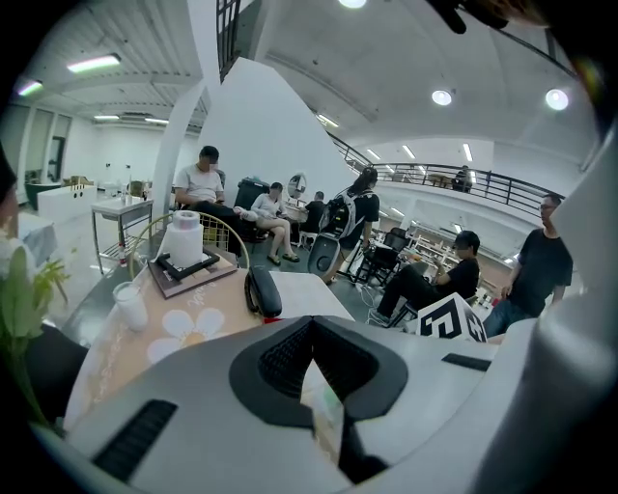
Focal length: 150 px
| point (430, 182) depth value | 4.0 m |
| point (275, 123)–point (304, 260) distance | 2.9 m |
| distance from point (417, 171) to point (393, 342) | 6.3 m |
